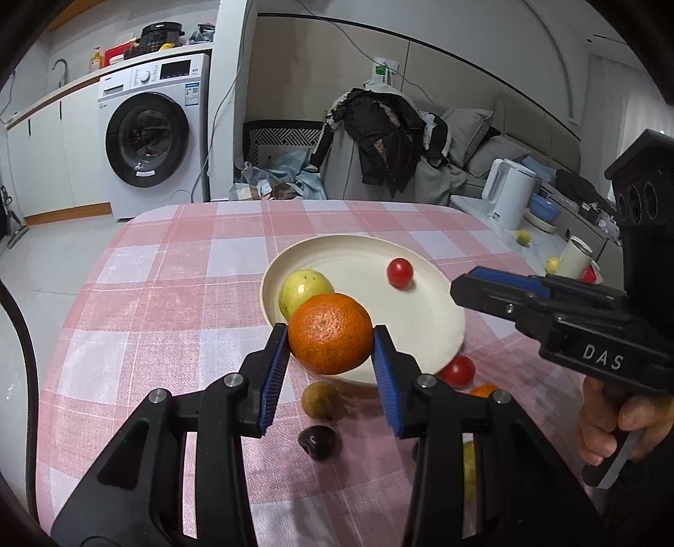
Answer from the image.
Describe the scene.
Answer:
A gripper holds an orange fruit over a table with a checked cloth, a round plate and several small fruits. A second gripper is held by a hand on the right. Behind the table are a washing machine, a sofa-like seat with clothes on it and a kettle.
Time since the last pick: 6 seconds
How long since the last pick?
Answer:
It has been 6 seconds since the last pick.
Measure the small brown fruit seen at [320, 400] to the cream plate seen at [421, 307], straight line.
Answer:
~18.6 cm.
Which of the small brown fruit seen at [320, 400] and the cream plate seen at [421, 307] is at the greater distance from the camera?
Answer:
The cream plate.
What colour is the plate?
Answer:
The plate is cream.
how far between the cherry tomato seen at [399, 272] and the dark plum-like fruit seen at [317, 440]
Answer:
~22.5 cm.
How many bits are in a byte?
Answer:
Eight bits
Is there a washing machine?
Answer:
Yes, at the back left.
